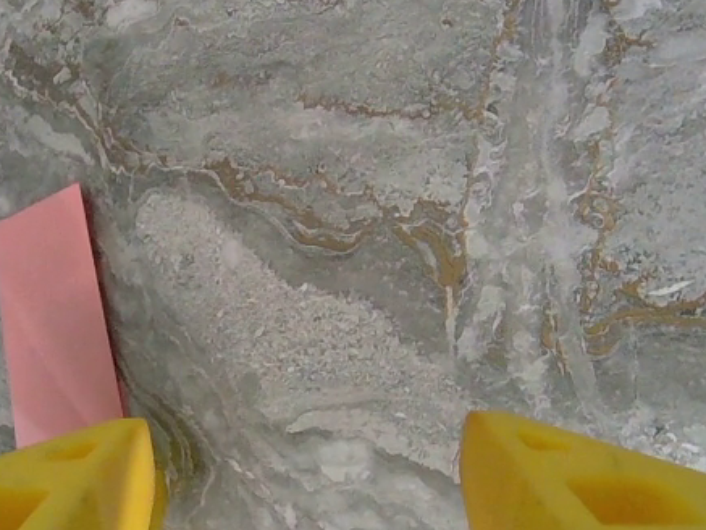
Q1. Measure how far the pink sheet located at (x=63, y=385) is from the gripper's fingertips. I need it in inches.
A1. Roughly 11.1 inches

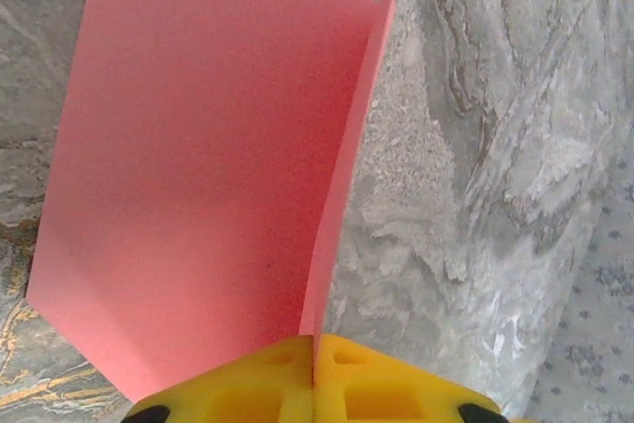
Q2. Measure how far the paper located at (x=221, y=75) is from the gripper's fingertips. I need it in inches.
A2. Roughly 2.7 inches

